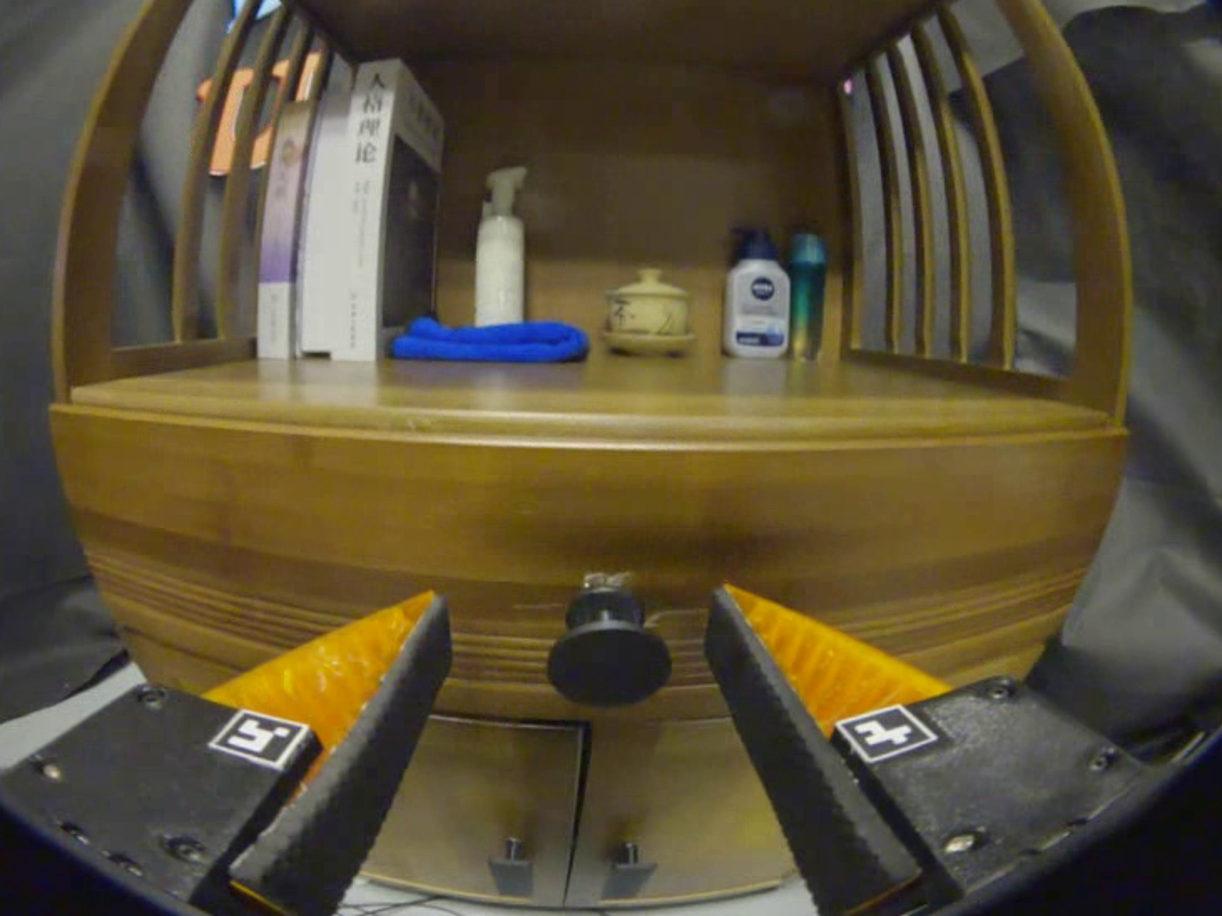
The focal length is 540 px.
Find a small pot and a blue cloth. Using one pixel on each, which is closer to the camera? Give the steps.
Small pot: at (651, 308), depth ≈ 43.6 cm
Blue cloth: at (517, 341), depth ≈ 37.3 cm
Comparison: 37.3 < 43.6
Closer: blue cloth
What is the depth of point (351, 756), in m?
0.065
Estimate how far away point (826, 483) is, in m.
0.169
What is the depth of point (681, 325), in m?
0.446
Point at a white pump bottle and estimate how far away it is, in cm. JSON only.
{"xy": [502, 241], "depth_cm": 46.3}
